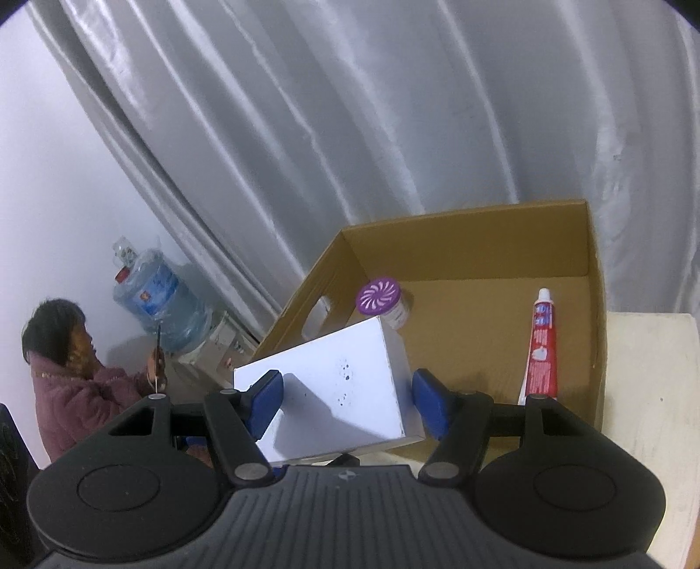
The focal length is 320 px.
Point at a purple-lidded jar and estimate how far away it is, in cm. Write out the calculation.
Position in the image: (380, 297)
Edges: (361, 288), (408, 310)
Span in pixels = sqrt((408 - 361)^2 + (310 - 288)^2) = 52 px
True span ≈ 7.5 cm
Depth = focal length * true span / span in pixels = 320 * 7.5 / 52 = 46.2 cm
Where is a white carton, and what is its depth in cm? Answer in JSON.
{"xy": [346, 380], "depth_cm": 12.8}
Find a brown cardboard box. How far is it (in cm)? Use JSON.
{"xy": [470, 271], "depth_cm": 42.6}
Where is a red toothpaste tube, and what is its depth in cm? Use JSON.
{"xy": [540, 372], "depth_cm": 28.4}
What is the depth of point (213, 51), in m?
0.423
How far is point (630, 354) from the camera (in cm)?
25.5
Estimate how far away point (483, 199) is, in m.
0.502
